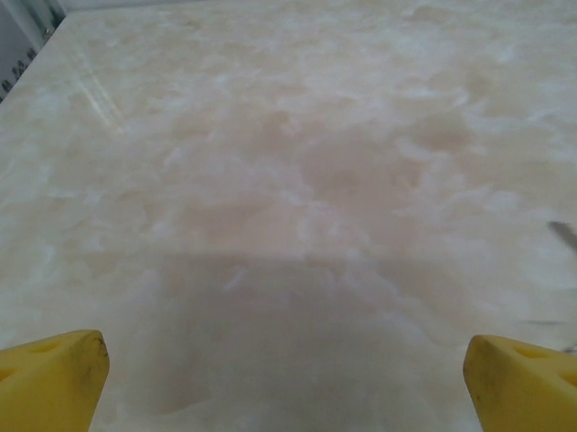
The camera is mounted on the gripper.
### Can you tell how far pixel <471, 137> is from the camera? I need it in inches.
Approximately 9.1 inches.

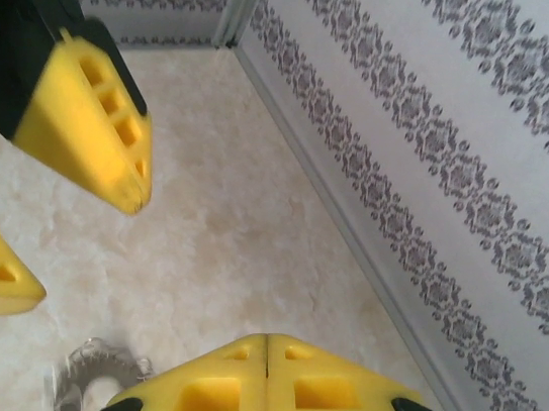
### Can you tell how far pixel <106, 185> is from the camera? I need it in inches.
Approximately 5.9 inches.

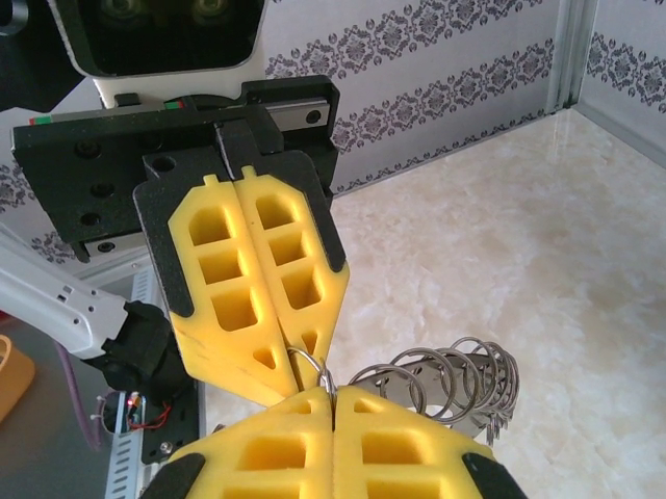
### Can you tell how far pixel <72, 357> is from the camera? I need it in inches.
Approximately 25.3 inches.

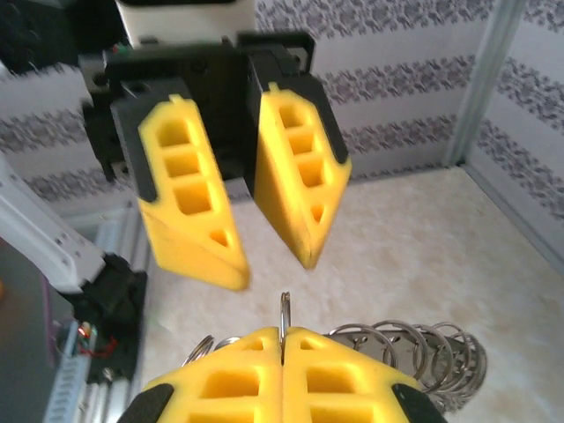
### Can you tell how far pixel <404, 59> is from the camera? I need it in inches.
Approximately 27.1 inches.

